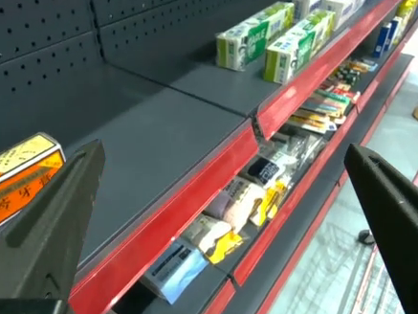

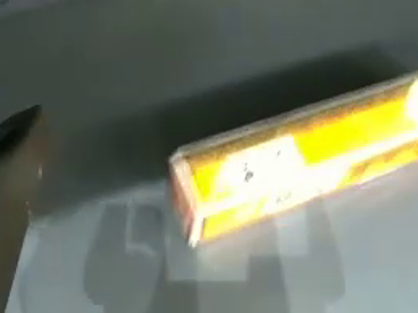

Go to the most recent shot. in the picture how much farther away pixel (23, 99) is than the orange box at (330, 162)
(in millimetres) 62 mm.
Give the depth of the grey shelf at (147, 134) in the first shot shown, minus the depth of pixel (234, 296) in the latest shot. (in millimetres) 116 mm.
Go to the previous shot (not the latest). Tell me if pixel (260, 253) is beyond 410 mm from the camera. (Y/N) Y.
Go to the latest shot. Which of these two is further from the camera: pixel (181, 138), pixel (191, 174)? Pixel (181, 138).
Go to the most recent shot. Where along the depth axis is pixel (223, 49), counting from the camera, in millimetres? 361 mm.
